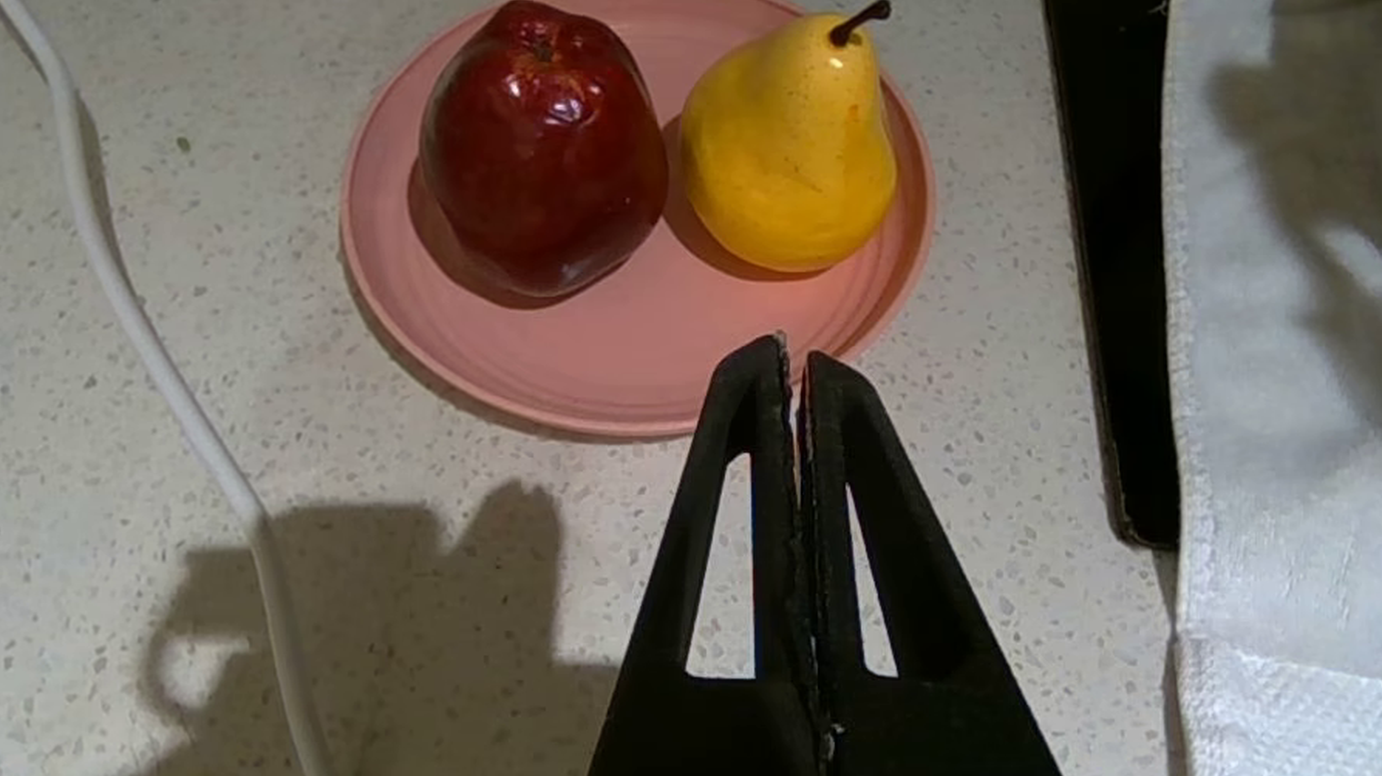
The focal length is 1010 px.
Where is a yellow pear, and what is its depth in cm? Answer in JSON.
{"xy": [787, 144], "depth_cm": 29.3}
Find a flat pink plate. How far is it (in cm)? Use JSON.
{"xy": [619, 360], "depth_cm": 32.6}
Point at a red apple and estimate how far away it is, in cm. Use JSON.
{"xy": [540, 144], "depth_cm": 27.4}
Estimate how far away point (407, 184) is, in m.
0.346
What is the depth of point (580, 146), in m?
0.277
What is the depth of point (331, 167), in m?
0.363
